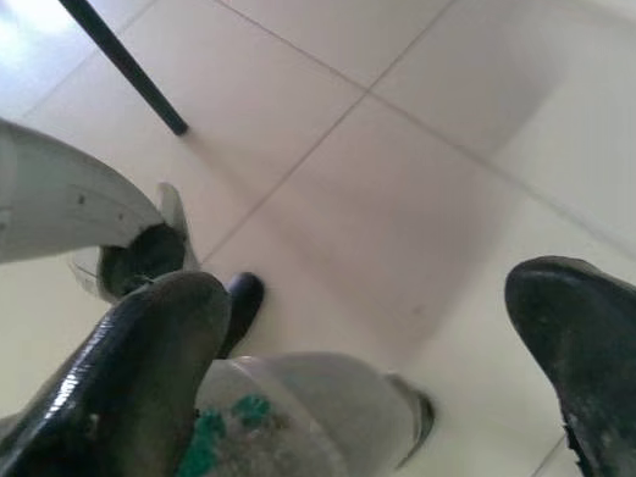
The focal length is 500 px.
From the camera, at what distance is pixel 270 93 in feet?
2.846

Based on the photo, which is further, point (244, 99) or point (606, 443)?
point (244, 99)

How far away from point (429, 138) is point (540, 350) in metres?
0.756

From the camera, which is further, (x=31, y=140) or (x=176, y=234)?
(x=176, y=234)

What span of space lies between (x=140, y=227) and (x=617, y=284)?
386mm

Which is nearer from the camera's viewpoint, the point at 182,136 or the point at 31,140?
the point at 31,140

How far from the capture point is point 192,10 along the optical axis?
0.977 meters

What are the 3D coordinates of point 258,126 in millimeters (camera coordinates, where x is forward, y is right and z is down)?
(849, -102, -192)

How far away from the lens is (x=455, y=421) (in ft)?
2.015

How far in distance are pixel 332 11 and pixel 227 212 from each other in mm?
427

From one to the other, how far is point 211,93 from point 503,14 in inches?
21.11

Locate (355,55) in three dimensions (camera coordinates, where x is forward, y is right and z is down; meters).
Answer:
(0.859, 0.066, -0.319)

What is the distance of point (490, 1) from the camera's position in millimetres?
876

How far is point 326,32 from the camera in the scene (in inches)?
34.99

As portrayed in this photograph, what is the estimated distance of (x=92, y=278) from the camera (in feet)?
1.359

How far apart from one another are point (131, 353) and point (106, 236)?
33.9cm

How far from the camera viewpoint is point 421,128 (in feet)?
2.677

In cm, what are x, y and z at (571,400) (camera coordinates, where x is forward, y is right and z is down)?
(7.9, 4.1, 2.6)

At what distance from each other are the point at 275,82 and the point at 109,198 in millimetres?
566

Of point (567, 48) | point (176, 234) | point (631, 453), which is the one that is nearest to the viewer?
point (631, 453)

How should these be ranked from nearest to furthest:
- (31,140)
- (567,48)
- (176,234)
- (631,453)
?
(631,453) < (31,140) < (176,234) < (567,48)

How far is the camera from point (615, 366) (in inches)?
2.75

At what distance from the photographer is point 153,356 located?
72 mm
